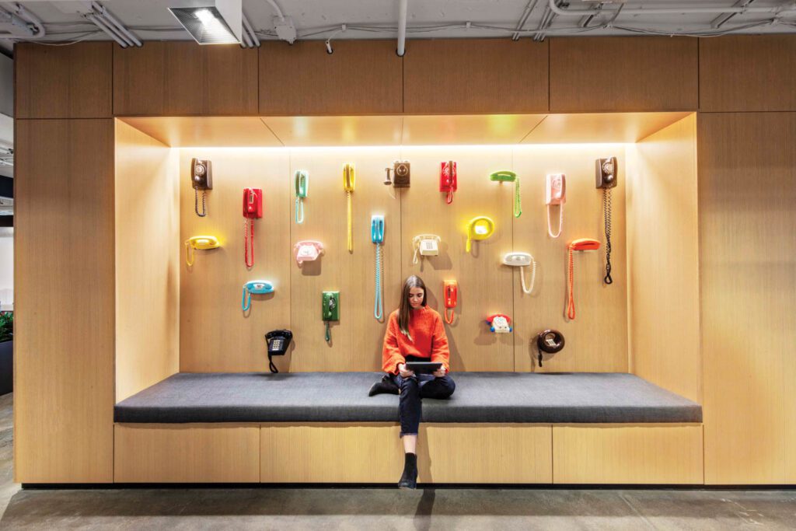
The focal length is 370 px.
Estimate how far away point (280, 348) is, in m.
3.092
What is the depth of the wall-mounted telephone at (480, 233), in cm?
309.8
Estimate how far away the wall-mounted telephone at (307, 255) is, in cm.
310.8
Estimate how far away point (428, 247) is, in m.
3.111
